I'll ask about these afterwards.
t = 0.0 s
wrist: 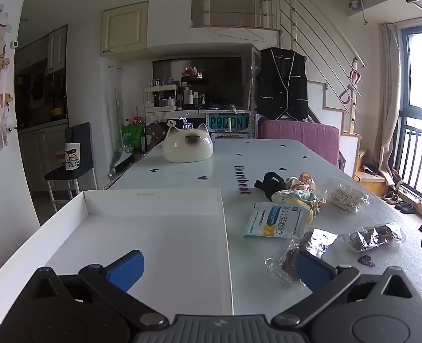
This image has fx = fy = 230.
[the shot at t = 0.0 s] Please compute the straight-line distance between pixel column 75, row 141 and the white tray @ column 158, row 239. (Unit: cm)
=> 182.4 centimeters
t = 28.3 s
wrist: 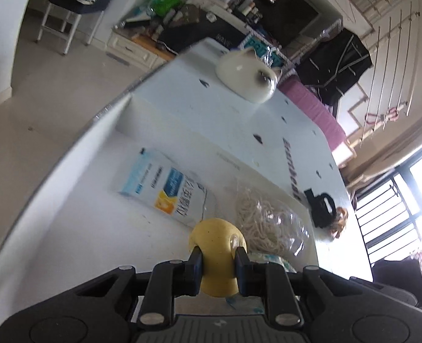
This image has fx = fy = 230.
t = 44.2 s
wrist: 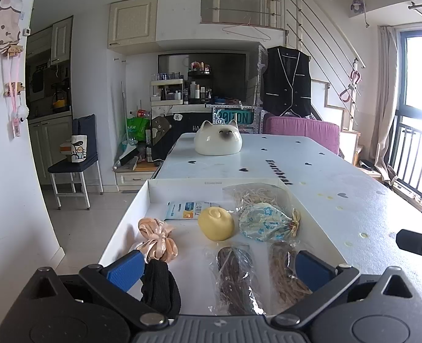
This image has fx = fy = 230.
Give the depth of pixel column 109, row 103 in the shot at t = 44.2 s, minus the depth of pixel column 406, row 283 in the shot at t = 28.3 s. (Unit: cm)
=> 126.1 centimeters
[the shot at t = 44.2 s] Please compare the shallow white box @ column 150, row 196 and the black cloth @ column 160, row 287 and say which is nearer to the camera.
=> the black cloth
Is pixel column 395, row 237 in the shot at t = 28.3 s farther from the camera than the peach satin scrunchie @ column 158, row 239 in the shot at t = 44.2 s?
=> yes
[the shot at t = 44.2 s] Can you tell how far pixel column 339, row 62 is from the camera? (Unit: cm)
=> 188.7 centimeters
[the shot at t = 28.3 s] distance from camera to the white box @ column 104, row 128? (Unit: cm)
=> 18.9 centimeters
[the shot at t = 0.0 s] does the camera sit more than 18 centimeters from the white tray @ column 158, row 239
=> yes
